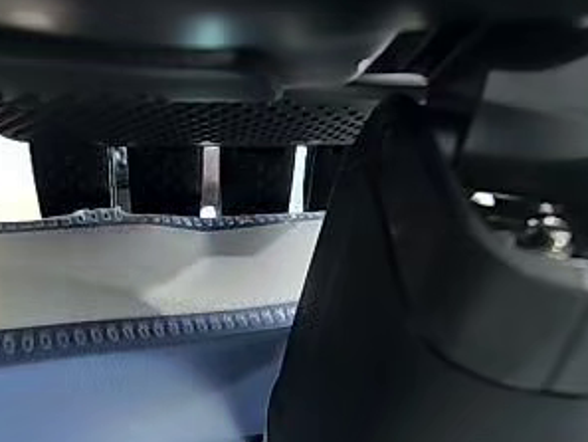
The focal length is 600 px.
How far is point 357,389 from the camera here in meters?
0.07

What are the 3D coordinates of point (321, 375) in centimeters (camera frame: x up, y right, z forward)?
(-1.9, 0.3, 7.5)

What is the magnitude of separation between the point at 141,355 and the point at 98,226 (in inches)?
1.19

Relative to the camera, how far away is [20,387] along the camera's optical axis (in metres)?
0.09

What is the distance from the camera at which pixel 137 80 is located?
6.3 centimetres

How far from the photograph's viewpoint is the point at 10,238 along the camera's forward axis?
0.339 ft

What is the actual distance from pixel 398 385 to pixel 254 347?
0.04 meters

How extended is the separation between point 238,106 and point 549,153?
4.1 cm

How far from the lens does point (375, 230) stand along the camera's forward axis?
6.7 centimetres

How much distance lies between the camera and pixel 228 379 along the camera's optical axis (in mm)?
99

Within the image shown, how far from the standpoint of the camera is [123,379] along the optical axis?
0.09 m

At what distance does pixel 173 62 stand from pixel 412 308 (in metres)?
0.04

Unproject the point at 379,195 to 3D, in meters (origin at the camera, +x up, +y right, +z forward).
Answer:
(0.003, 0.009, 0.067)

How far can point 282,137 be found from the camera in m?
0.10

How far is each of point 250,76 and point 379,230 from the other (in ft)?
0.07

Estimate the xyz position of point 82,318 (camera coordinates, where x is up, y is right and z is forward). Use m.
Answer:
(-0.016, -0.034, 0.093)

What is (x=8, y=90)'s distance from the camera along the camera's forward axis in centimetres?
6.2
